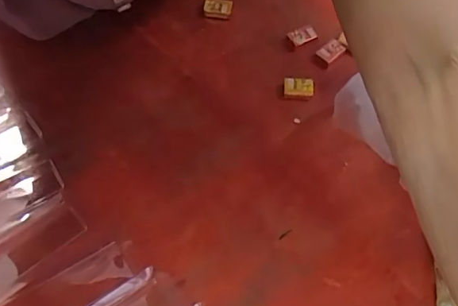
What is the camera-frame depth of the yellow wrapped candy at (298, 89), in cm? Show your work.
Opposite edges: (283, 87), (314, 88)
Actual span across the view ≈ 2.7 cm
Span in the image = √((314 - 283)² + (88 - 87)²) = 31 px
Focal length ≈ 450 px
Distance from the camera = focal length × actual span / span in the image = 450 × 2.7 / 31 = 39.2 cm
